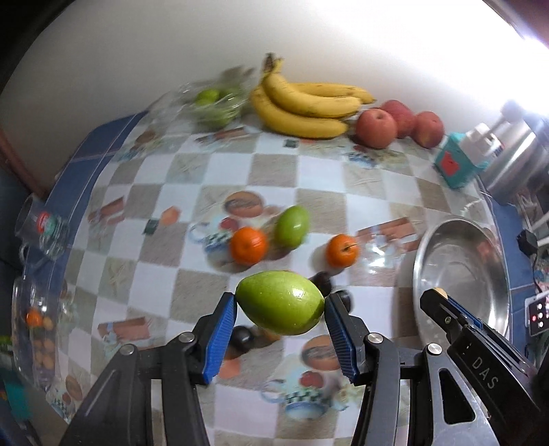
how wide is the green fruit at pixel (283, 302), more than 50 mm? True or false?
false
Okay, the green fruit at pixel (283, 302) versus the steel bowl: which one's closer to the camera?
Between the green fruit at pixel (283, 302) and the steel bowl, the one that comes first in depth is the green fruit.
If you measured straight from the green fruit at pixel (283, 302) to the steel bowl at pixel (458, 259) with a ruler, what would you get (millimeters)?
The 3D distance between the green fruit at pixel (283, 302) and the steel bowl at pixel (458, 259) comes to 304 mm.
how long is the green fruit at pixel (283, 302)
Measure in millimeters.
The length of the green fruit at pixel (283, 302) is about 48 mm.
